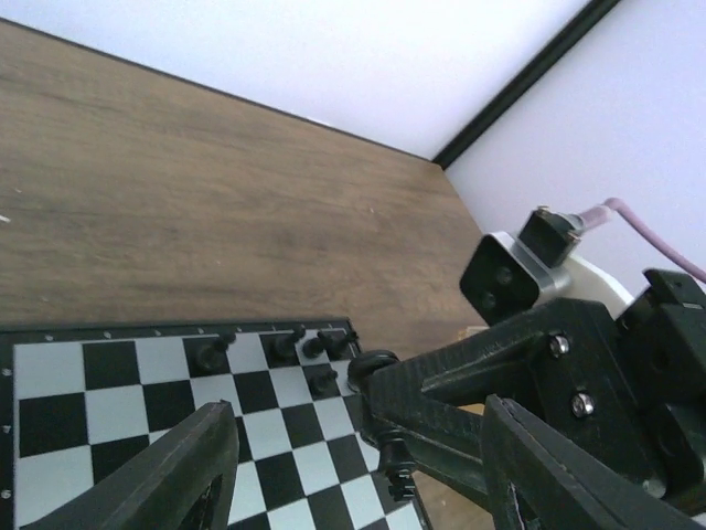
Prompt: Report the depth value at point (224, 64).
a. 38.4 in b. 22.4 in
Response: b

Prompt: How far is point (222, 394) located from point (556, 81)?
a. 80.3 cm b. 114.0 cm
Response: a

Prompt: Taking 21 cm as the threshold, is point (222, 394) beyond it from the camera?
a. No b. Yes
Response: b

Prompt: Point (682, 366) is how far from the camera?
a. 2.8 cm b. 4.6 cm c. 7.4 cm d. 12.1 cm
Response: d

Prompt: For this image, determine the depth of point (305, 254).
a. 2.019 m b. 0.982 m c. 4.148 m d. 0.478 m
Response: d

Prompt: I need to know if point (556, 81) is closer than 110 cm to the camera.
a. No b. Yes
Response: b

